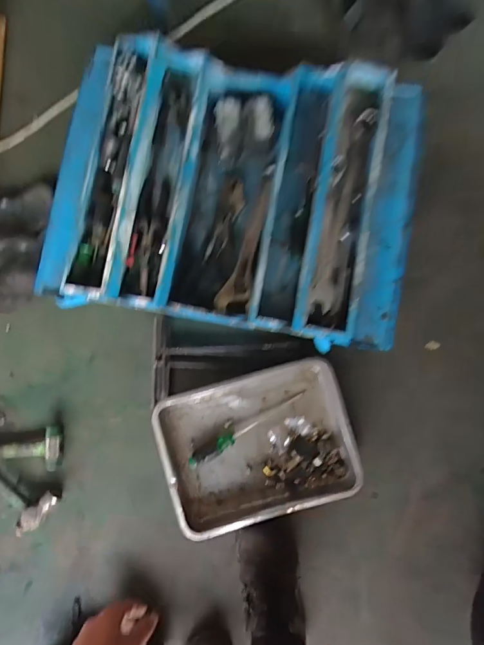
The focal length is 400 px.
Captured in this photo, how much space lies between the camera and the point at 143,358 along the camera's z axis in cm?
87.6

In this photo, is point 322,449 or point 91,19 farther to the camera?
point 91,19

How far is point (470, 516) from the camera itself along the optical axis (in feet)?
2.728

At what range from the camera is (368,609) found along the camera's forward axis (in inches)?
32.66

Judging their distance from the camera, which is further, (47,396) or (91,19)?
(91,19)

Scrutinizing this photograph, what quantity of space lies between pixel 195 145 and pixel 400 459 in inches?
31.02

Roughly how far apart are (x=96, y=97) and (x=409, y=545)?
3.715ft

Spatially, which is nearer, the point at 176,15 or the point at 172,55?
the point at 172,55

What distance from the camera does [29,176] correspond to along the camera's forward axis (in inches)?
37.69

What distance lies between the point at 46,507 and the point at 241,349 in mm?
537

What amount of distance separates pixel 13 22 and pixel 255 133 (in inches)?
25.76

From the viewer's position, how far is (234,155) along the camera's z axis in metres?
0.883

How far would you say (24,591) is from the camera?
0.860 meters

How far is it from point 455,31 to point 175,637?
4.810ft

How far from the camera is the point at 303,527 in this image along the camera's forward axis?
85.5cm

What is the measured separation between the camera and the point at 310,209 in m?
0.781

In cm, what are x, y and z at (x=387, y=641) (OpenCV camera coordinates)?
(30.5, 66.7, 83.1)

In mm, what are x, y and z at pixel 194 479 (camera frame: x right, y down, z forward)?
(-103, 343, 869)

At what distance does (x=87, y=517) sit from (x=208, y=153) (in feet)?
2.849

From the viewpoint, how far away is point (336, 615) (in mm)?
825

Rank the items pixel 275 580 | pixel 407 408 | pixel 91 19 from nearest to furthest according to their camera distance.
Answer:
pixel 275 580
pixel 407 408
pixel 91 19

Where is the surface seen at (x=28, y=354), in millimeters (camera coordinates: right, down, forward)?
(-484, 72, 902)

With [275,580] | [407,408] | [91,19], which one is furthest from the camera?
[91,19]
